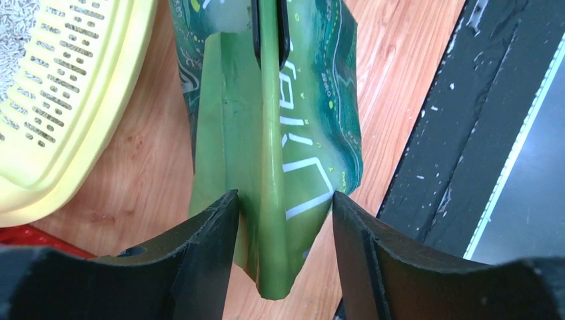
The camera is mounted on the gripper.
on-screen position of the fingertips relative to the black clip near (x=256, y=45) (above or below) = below
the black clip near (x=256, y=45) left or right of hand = left
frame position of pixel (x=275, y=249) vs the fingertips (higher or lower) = lower
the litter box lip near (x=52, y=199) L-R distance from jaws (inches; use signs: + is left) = +7.0
